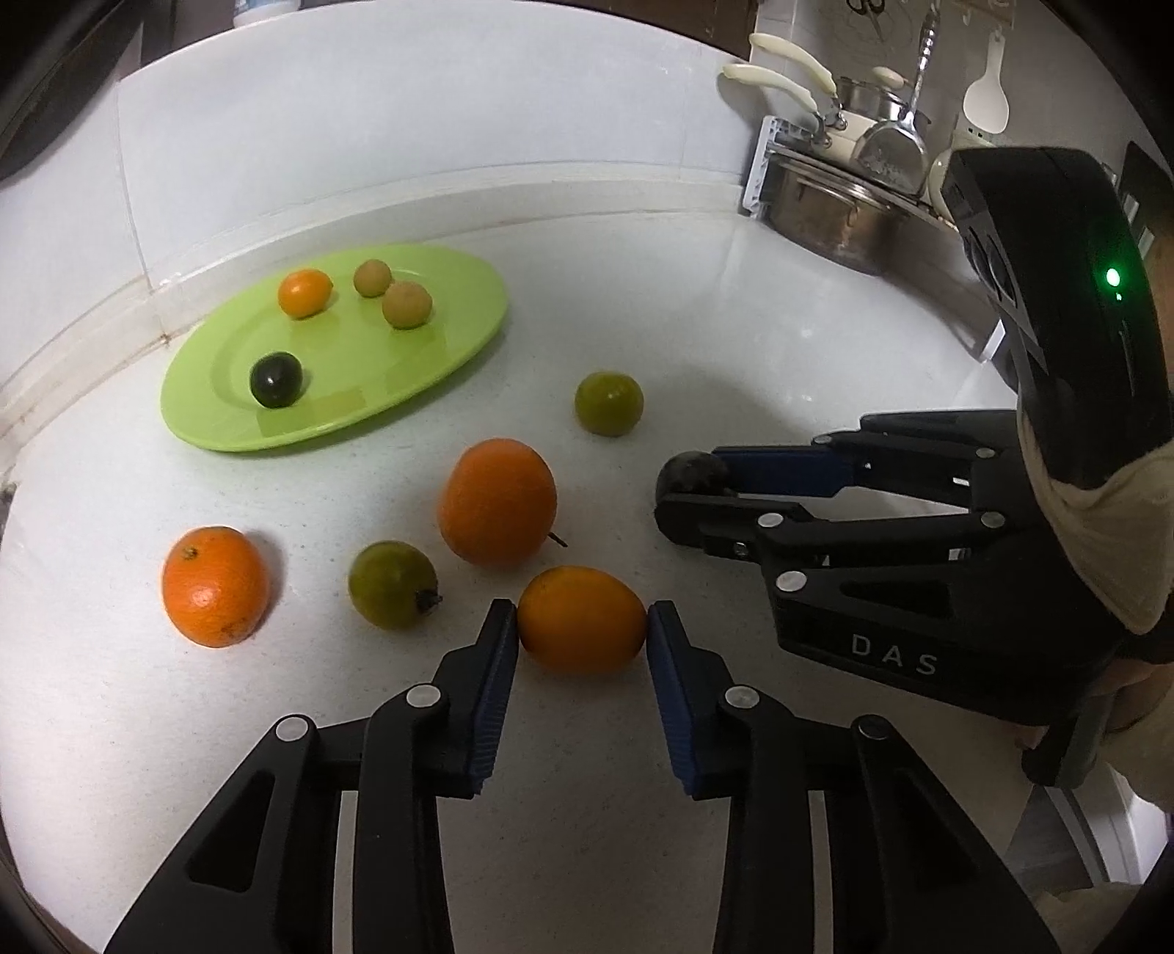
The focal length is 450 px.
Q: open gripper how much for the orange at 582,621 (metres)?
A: 0.033
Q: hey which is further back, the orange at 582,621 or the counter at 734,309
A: counter
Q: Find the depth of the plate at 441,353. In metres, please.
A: 0.200
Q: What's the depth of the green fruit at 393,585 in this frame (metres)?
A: 0.117
